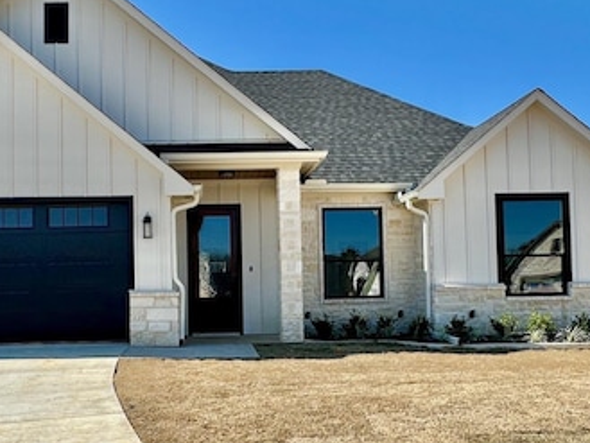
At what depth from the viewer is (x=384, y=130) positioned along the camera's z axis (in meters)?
15.1

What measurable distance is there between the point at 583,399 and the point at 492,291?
5.92 metres

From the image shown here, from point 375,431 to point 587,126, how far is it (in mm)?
9465

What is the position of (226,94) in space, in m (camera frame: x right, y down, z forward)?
(-1.35, -2.44, 11.73)

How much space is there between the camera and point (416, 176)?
1309cm

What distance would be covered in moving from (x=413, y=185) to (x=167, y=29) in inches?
229

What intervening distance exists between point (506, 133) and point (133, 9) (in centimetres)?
760

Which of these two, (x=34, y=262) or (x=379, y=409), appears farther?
(x=34, y=262)

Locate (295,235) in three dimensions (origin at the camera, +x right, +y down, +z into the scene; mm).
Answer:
(-32, 279, 11094)

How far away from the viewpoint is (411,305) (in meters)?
12.6

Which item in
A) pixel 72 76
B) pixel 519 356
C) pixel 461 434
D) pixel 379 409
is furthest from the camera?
pixel 72 76

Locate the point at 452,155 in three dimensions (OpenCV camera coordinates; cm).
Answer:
(306, -128, 1259)

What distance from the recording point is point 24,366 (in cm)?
782

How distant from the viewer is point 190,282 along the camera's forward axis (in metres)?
12.0

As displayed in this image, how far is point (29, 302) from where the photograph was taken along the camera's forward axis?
9.87 m

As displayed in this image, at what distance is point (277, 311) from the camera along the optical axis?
40.2ft

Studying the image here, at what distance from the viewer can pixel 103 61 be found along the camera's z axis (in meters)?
11.8

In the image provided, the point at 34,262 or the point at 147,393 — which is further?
the point at 34,262

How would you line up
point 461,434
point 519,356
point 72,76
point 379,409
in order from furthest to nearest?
point 72,76 > point 519,356 > point 379,409 > point 461,434

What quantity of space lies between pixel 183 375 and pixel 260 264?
5.08 meters

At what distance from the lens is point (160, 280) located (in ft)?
33.5

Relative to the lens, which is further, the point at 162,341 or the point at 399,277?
the point at 399,277

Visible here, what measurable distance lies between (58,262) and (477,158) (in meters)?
8.14
